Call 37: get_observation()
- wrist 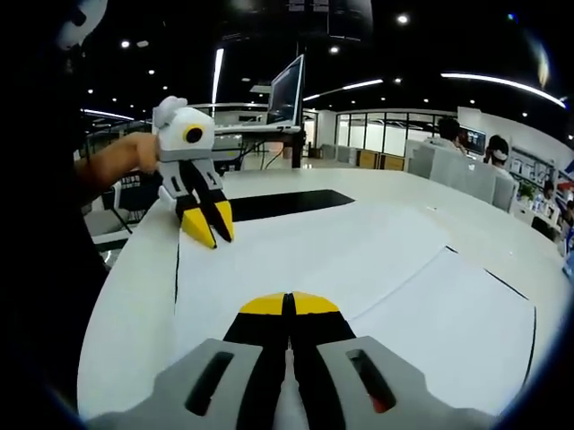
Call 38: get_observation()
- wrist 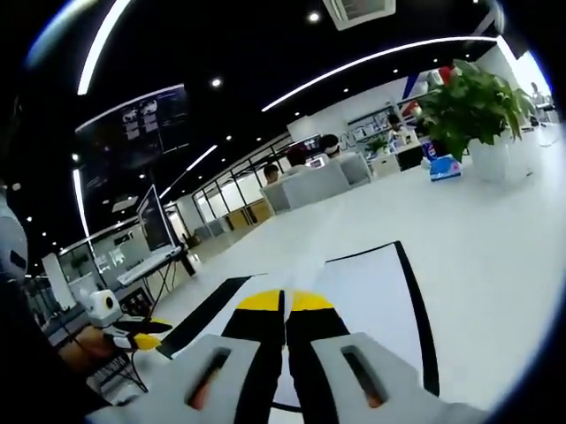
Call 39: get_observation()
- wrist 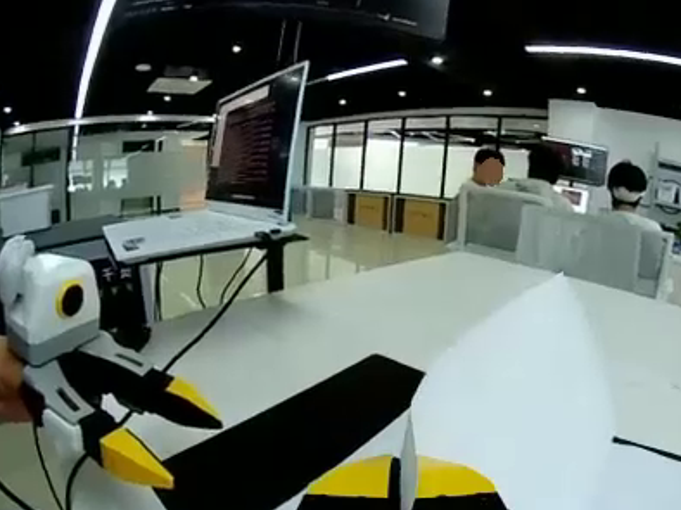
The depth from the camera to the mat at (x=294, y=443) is 29 cm.
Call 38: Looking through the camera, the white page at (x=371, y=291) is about 23 cm away.
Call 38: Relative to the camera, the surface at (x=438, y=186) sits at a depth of 45 cm.
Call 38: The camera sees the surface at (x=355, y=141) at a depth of 437 cm.
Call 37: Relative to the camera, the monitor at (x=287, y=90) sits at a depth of 53 cm.
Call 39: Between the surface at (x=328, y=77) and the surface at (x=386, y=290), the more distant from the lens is the surface at (x=328, y=77).
